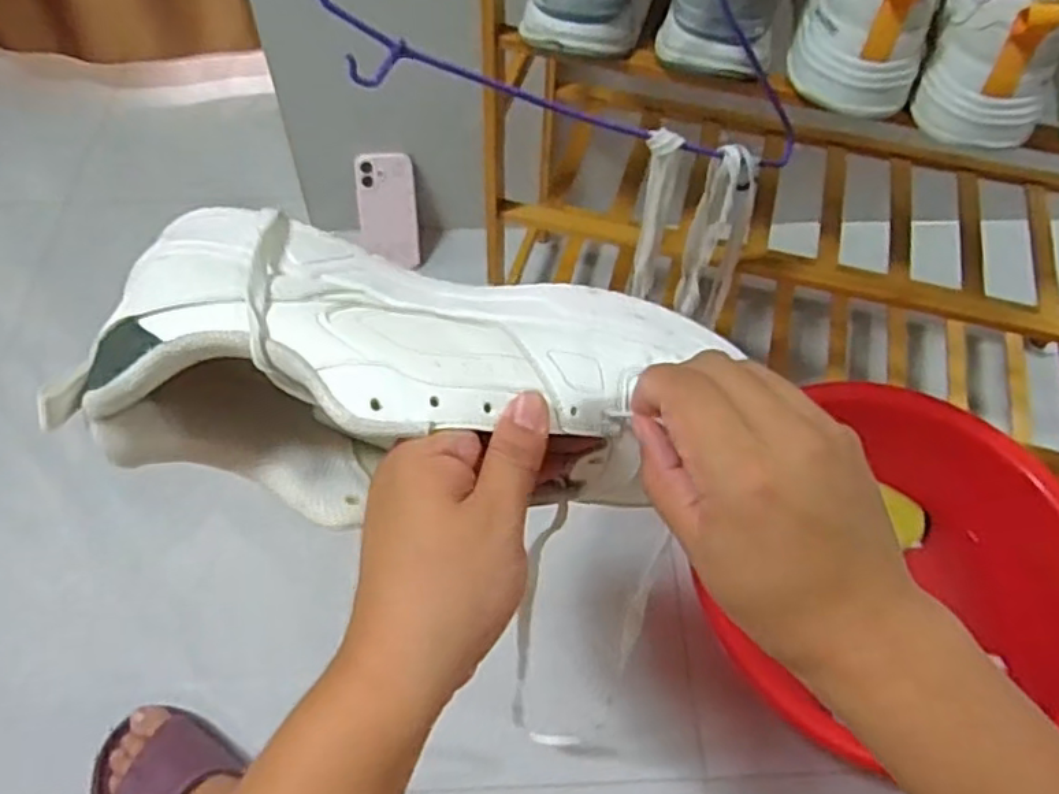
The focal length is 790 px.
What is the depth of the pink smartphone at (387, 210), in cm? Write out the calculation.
Edge pixels: (392, 152), (401, 266)
Physical span across the line of sight: about 15.3 cm
Span in pixels = sqrt((401 - 392)^2 + (266 - 152)^2) = 114 px
Distance = focal length * physical span / span in pixels = 790 * 15.3 / 114 = 106.0 cm
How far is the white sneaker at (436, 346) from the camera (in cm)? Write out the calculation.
Edge pixels: (84, 363), (647, 502)
Physical span across the line of sight: about 24.8 cm
Span in pixels = sqrt((647 - 84)^2 + (502 - 363)^2) = 580 px
Distance = focal length * physical span / span in pixels = 790 * 24.8 / 580 = 33.8 cm
